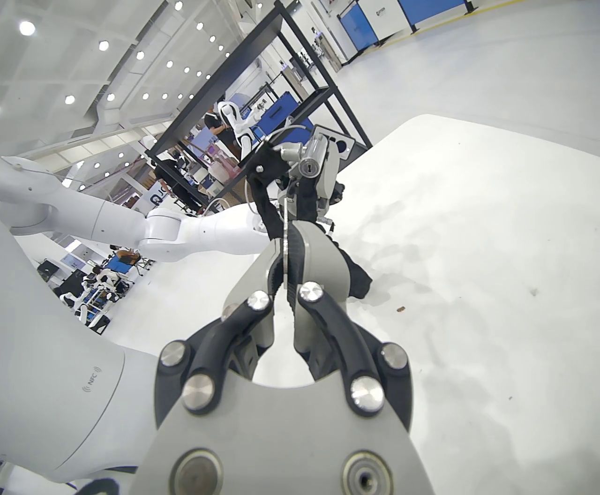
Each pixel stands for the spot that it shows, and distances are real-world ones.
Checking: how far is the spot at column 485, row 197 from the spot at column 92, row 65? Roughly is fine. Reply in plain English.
I'd say 5.22 m.

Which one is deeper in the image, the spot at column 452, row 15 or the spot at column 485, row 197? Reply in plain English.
It's the spot at column 452, row 15.

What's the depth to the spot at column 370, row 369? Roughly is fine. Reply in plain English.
About 0.06 m from the camera.

